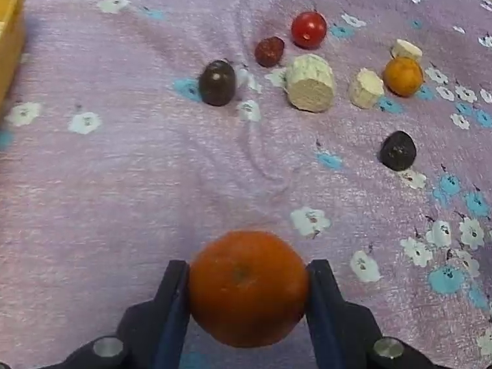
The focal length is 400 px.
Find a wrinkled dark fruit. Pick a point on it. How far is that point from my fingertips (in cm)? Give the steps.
Where the fingertips would meet: at (244, 271), depth ~ 13.1 cm
Wrinkled dark fruit: at (218, 84), depth ~ 23.6 cm
Forward = object depth - fingertip depth = 23.6 - 13.1 = 10.5 cm
Right of the fingertips ~ -1.6 cm
Down from the fingertips ~ -8.4 cm
Total distance = sqrt(forward**2 + right**2 + down**2) = sqrt(10.5**2 + (-1.6)**2 + (-8.4)**2) = 13.5 cm
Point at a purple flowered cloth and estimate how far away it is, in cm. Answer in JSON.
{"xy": [109, 175], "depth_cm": 19.8}
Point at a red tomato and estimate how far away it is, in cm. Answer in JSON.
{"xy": [308, 26], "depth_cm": 29.0}
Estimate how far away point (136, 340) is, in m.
0.082
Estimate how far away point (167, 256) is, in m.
0.180
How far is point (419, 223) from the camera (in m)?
0.228
